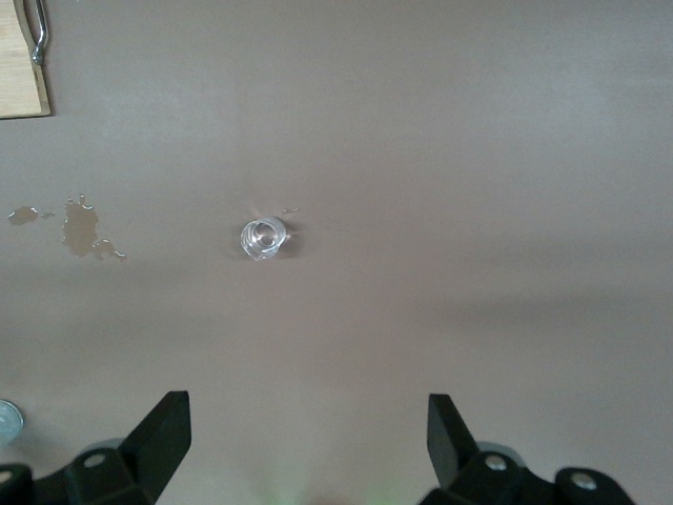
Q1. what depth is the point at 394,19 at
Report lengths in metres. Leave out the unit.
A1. 0.493

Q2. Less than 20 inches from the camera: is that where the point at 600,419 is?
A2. No.

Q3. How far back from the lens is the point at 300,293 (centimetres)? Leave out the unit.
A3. 58.0

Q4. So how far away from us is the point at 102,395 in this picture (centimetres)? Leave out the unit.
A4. 63.3

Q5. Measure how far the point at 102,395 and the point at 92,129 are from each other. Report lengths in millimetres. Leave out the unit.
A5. 401

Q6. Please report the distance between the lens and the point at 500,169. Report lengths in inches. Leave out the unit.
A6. 20.8

